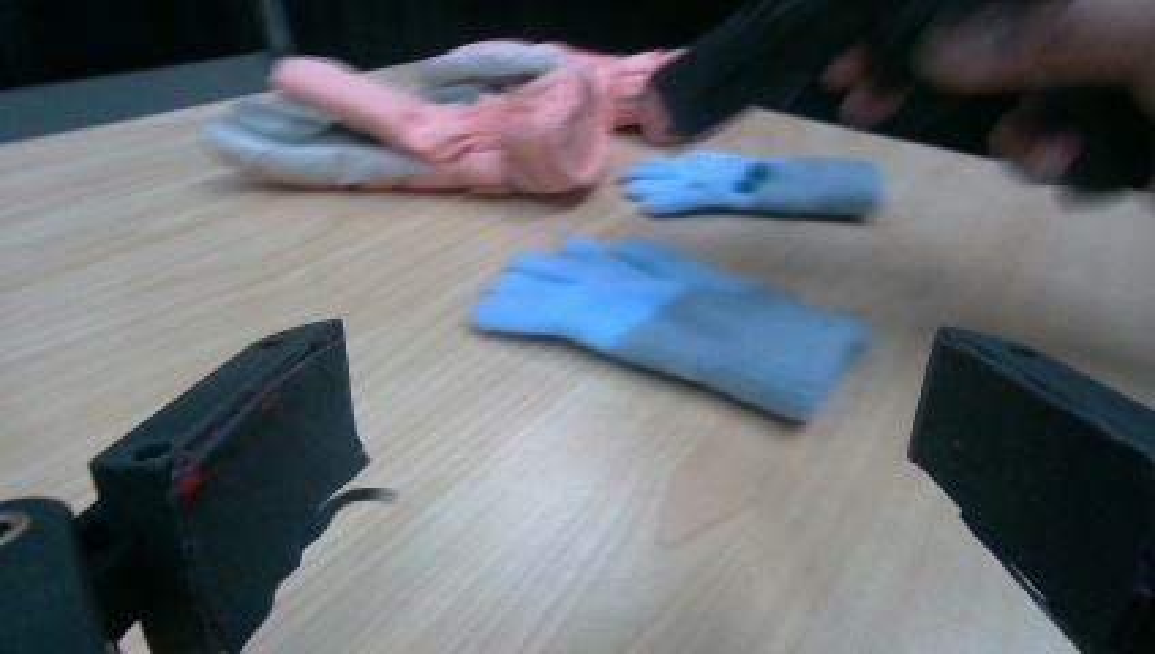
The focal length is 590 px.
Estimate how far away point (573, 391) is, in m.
0.19
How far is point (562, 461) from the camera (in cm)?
16.9
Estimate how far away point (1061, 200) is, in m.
0.32
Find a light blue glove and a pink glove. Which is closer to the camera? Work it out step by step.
Light blue glove: at (619, 295), depth ≈ 21.8 cm
Pink glove: at (518, 143), depth ≈ 28.1 cm
Compare the depths: 21.8 < 28.1
Answer: light blue glove
